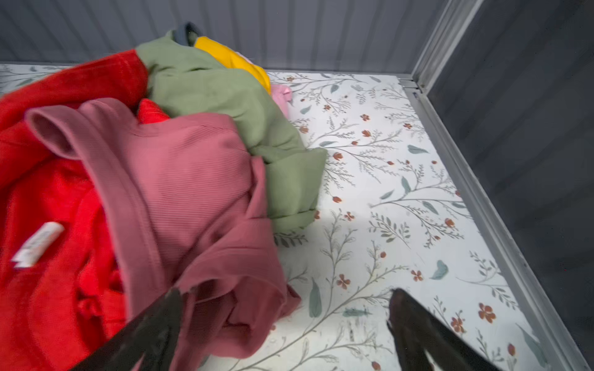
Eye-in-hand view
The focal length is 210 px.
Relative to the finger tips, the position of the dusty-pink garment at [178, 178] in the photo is higher.
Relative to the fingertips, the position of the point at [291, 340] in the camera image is lower.
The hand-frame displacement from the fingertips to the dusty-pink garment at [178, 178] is 8 centimetres left, 2 centimetres up and 8 centimetres forward.
